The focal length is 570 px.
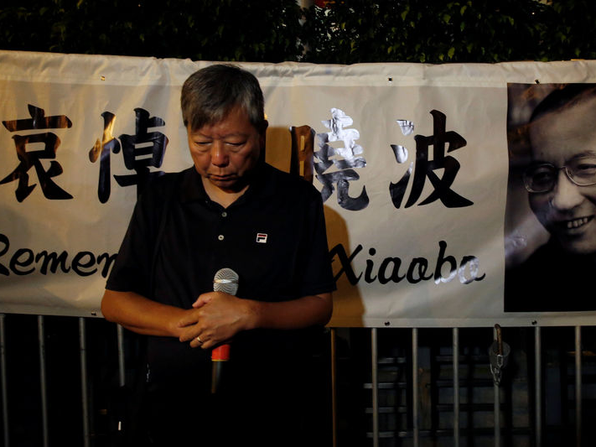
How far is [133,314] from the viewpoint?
6.28 feet

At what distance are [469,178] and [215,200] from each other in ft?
5.80

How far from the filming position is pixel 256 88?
1898 mm

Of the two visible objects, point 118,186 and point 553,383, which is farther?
point 553,383

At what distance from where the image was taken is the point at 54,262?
3290 mm

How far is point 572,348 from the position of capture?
4878mm

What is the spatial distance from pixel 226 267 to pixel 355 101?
5.49ft

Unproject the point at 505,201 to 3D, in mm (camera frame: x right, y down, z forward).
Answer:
(1186, -124, 3267)

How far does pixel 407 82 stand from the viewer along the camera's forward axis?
325 cm

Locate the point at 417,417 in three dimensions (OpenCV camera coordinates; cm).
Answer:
(69, 112, 332)

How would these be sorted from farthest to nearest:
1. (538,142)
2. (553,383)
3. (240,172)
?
(553,383), (538,142), (240,172)

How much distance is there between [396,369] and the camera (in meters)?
4.80

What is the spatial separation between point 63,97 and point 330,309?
215 cm

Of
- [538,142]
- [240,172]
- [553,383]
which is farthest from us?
[553,383]

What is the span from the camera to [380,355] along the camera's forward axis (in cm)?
484

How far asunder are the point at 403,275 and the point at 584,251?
3.40 ft

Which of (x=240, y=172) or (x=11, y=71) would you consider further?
(x=11, y=71)

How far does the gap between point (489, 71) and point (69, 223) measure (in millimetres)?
2541

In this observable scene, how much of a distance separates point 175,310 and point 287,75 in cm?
186

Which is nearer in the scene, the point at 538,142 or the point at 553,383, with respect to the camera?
the point at 538,142

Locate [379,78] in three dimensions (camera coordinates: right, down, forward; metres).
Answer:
(0.46, -0.82, 3.26)

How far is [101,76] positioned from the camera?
327 centimetres

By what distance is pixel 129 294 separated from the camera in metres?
1.97
